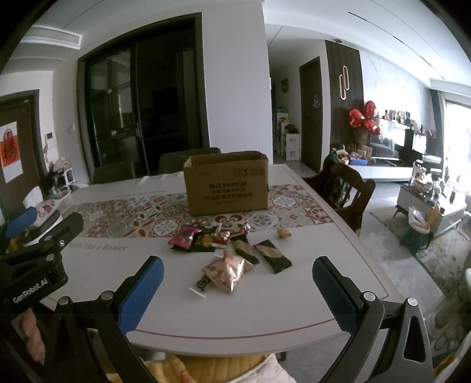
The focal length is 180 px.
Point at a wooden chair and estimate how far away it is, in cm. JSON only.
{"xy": [344, 191], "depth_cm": 72.5}
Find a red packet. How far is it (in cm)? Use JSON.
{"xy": [181, 235], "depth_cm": 40.1}
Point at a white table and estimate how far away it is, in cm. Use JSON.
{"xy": [264, 312], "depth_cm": 24.8}
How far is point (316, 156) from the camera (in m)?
2.96
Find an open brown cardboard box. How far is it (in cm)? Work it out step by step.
Position in the image: (226, 183)
Endpoints: (186, 187), (268, 179)
Size in pixels = √((268 - 186)² + (187 - 179)²) = 82 px
Physical size ≈ 22.7 cm
Distance from the camera = focal length · physical size / size in pixels = 180 · 22.7 / 82 = 49.8 cm
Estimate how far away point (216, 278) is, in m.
0.30
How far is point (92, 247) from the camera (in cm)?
39.8
